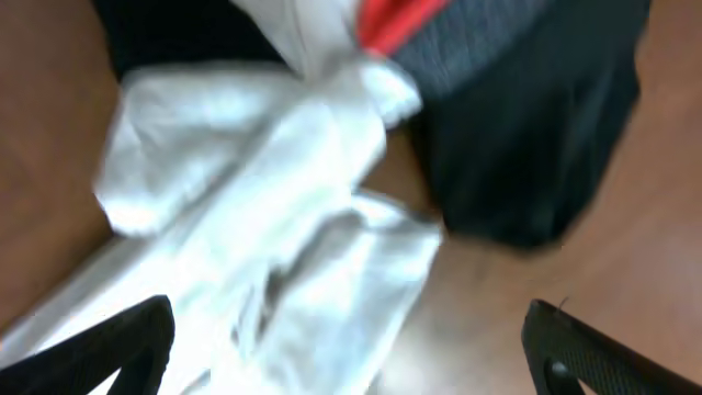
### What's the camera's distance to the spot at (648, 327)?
318 mm.

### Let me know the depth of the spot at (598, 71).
197 mm.

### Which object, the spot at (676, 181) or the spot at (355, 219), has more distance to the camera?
The spot at (676, 181).

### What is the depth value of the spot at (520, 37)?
174 mm.

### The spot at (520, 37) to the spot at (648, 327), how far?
307 mm.

